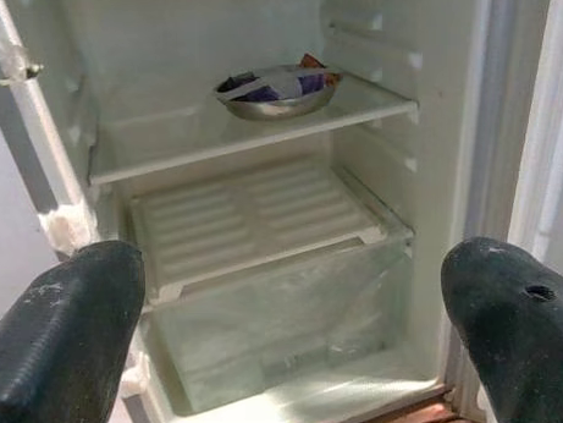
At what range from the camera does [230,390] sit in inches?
28.08

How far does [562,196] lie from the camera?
400 mm

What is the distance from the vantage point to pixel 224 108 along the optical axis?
598mm

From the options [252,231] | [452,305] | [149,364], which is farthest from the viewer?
[252,231]

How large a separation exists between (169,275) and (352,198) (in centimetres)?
27.5

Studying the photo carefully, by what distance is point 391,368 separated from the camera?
29.40 inches

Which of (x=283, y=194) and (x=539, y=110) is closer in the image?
(x=539, y=110)

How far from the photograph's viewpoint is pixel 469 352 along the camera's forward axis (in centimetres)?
9.4

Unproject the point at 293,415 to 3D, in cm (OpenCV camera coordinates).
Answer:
(1.7, 29.2, 69.8)

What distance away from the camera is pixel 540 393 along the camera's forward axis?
7.1 centimetres

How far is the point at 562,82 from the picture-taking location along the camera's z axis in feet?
1.189

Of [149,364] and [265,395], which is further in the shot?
[265,395]

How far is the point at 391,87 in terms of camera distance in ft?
2.059

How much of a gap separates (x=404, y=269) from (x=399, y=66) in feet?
0.900

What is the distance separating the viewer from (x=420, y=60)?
22.05 inches

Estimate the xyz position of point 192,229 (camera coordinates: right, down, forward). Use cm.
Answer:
(-12.6, 2.5, 69.5)

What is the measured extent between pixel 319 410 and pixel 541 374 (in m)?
0.684

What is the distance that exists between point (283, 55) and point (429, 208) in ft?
1.113

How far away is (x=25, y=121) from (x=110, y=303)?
13.96 inches

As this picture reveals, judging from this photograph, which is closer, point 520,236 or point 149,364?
point 520,236

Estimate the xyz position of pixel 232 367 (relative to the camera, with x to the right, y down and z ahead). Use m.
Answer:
(-0.070, 0.222, 0.693)

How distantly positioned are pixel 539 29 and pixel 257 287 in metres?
0.405

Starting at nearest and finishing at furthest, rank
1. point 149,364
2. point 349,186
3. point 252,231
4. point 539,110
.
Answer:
point 539,110 → point 149,364 → point 252,231 → point 349,186
